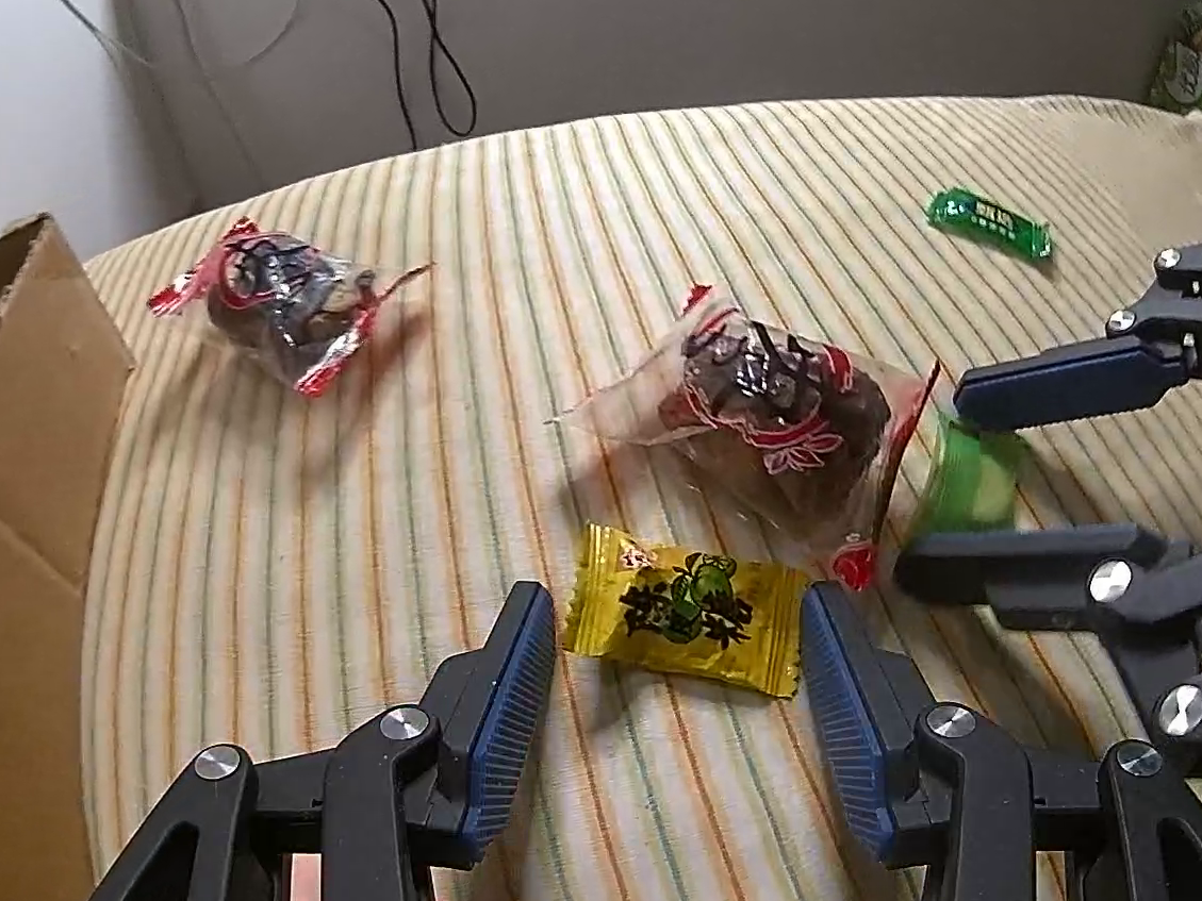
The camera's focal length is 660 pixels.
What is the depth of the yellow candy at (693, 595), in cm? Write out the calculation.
Actual span ≈ 2.4 cm
Opposite edges: (678, 671), (703, 552)
Span in the image = sqrt((703 - 678)^2 + (671 - 552)^2) = 122 px
Distance = focal length * actual span / span in the image = 660 * 2.4 / 122 = 13.0 cm
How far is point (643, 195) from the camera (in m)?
0.22
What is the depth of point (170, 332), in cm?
17.7
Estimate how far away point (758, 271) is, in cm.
19.4
